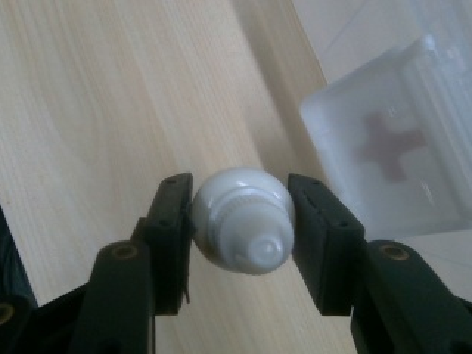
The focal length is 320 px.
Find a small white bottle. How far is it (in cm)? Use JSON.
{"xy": [242, 207], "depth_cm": 8.1}
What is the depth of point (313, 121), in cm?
14.2
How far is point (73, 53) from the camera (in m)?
0.19
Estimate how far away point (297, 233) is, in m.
0.09
